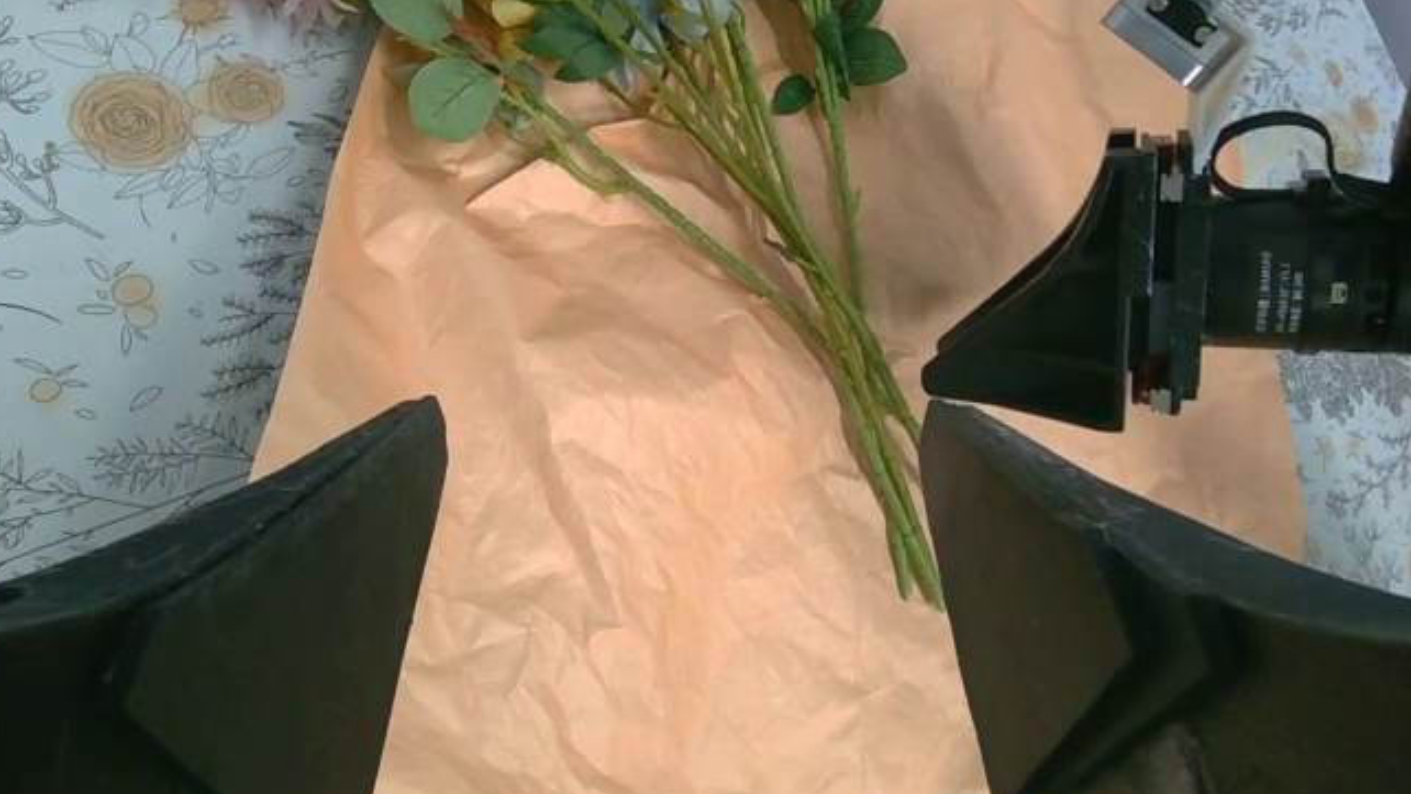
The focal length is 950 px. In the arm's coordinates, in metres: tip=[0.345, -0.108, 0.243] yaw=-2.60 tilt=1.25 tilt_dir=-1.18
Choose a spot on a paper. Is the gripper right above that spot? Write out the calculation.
Paper: pixel (682, 669)
Going straight down, the gripper lands at: (441, 553)
Gap right in the image ≈ 0.095 m
Gap up in the image ≈ -0.041 m
Image right, in the arm's axes = (cos(yaw), sin(yaw)) = (cos(-2.60), sin(-2.60)) = (-0.857, -0.516)
Image up, in the arm's axes = (-sin(yaw), cos(yaw)) = (0.516, -0.857)
Move = gap right × image right + gap up × image up = 0.095 × (-0.857, -0.516) + (-0.041) × (0.516, -0.857) = (-0.103, -0.014) m
Target = tip + move = (0.345, -0.108) + (-0.103, -0.014) = (0.242, -0.122) m
Length of the move = √((-0.103)² + (-0.014)²) = 0.104 m
Lined up (within 0.02 m)? 0.104 ≥ 0.02, so no
